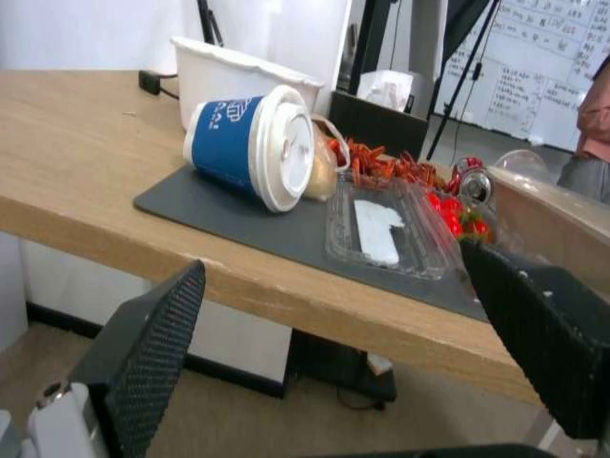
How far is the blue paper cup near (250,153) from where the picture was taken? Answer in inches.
10.1 in

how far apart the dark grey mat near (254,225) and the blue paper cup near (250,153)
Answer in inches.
1.8 in

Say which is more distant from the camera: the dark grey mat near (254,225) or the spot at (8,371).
the spot at (8,371)

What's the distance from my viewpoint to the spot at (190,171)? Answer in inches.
12.5 in

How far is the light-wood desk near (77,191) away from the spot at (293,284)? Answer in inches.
6.9 in

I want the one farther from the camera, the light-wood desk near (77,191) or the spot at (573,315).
the light-wood desk near (77,191)

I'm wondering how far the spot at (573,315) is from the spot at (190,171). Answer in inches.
12.2 in

